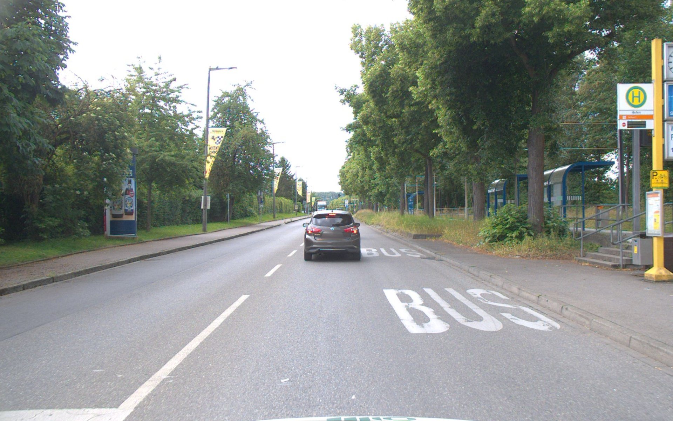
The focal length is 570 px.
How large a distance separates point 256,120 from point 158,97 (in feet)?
84.7

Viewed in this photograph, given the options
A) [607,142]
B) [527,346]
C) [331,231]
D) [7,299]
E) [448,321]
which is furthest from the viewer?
[607,142]

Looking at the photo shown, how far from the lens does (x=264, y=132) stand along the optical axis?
54948 millimetres

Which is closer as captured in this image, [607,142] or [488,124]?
[488,124]

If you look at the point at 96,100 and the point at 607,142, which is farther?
the point at 607,142

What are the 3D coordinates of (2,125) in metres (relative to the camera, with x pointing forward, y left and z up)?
(12.50, 7.49, 1.73)

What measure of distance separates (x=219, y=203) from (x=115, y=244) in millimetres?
32851

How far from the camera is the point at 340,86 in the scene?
3119 cm

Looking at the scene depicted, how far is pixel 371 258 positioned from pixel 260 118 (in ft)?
134

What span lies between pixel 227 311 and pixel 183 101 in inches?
1033

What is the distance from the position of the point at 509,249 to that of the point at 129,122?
1545cm

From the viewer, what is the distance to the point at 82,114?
862 inches

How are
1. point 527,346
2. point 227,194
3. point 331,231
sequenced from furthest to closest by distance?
point 227,194 → point 331,231 → point 527,346

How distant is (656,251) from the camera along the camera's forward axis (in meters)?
11.9

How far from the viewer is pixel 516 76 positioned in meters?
21.4

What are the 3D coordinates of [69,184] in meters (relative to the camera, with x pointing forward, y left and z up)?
(23.10, 11.12, 0.87)

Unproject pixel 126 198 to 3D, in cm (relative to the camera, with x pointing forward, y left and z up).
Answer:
(2563, 975, 37)

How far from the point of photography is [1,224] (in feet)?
71.0

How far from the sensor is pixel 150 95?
3169 centimetres

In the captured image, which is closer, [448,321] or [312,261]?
[448,321]

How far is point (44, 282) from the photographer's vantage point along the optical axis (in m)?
12.6

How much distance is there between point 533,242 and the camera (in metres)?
17.5

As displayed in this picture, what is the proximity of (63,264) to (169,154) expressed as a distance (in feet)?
41.4
